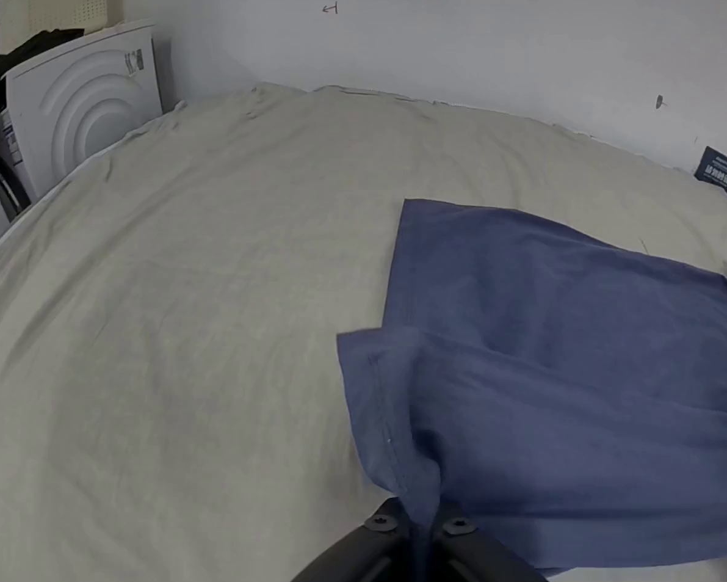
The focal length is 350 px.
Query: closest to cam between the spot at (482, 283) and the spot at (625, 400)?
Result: the spot at (625, 400)
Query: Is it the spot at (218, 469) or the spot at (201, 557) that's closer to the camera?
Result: the spot at (201, 557)
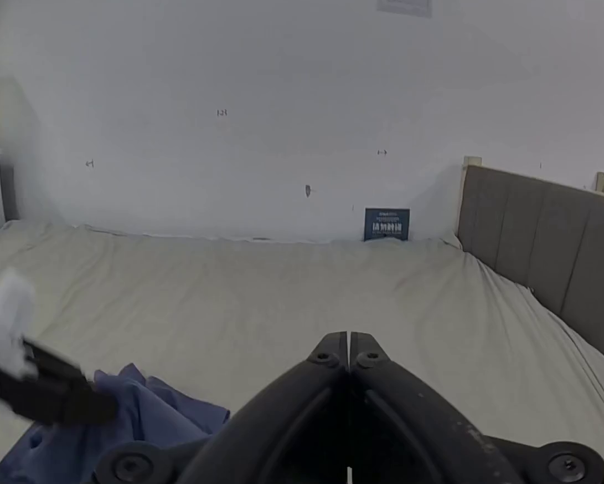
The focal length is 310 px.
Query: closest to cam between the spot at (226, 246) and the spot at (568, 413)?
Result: the spot at (568, 413)
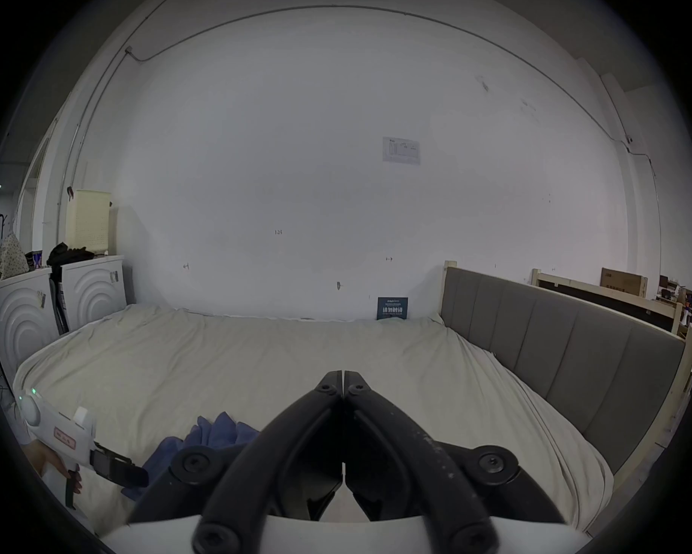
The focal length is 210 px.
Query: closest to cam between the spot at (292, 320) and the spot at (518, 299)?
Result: the spot at (518, 299)
